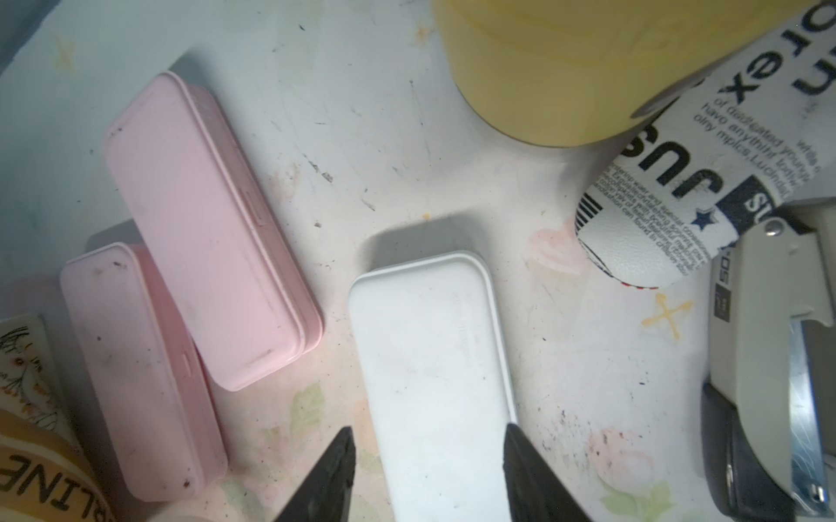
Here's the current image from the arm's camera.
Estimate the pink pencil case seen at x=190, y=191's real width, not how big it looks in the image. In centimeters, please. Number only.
9.0
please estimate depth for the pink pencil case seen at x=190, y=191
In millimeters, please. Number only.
201
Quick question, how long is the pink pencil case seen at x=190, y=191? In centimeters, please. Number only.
20.1
